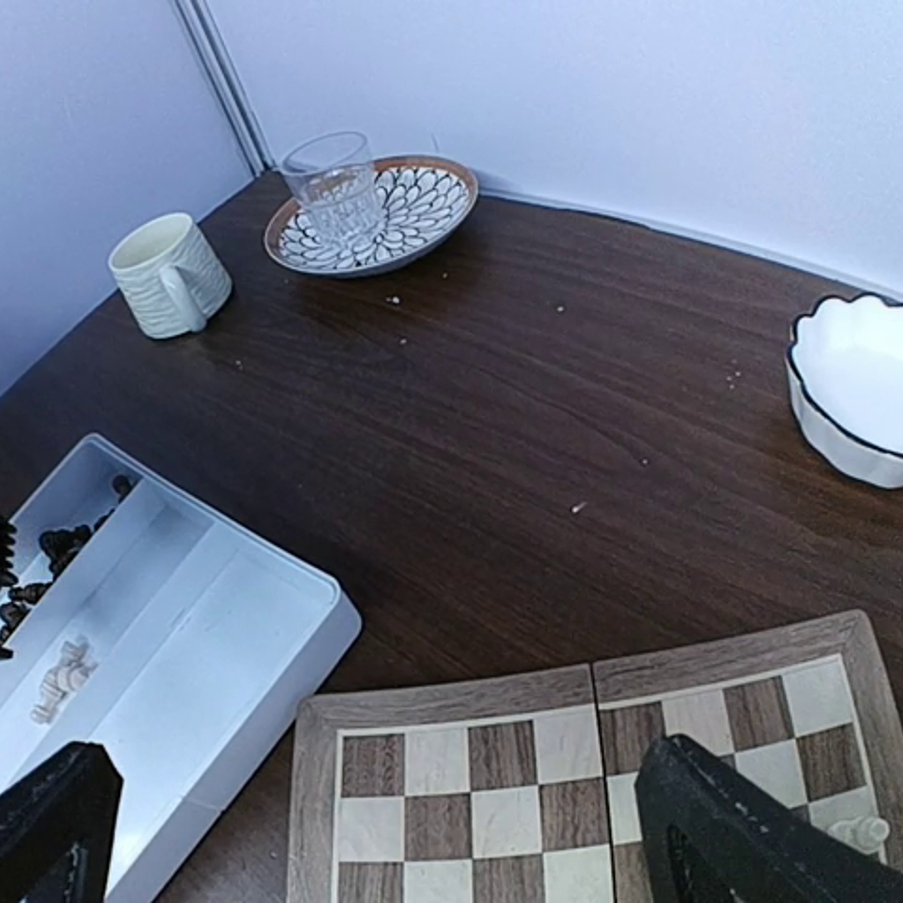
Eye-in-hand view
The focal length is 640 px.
In this image, how far are the gripper's fingertips from the white bowl located at (875, 371)? Use millimetres. Roughly is fine. Write numbers in words. four hundred twenty-four millimetres
Estimate how far the white two-compartment tray located at (211, 631) sits to the left or right of the gripper tips. Use millimetres. Roughly is fine. Write numbers in words. left by ninety-six millimetres
gripper pushed 120 millimetres where it points... still short of the white two-compartment tray located at (211, 631)? yes
